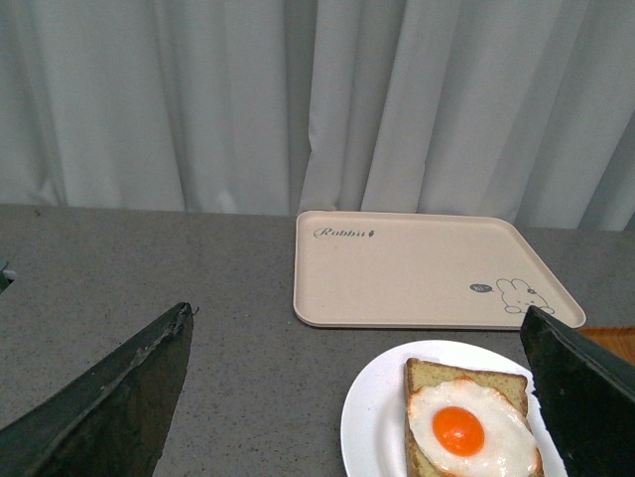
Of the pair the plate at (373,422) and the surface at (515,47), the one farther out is the surface at (515,47).
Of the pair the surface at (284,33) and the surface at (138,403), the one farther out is the surface at (284,33).
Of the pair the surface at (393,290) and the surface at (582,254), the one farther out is the surface at (582,254).
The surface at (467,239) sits 66.8 cm from the camera.
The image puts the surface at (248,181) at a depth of 65.5 cm.
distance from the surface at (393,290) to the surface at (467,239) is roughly 21.1 cm
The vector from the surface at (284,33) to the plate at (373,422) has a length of 49.4 cm.
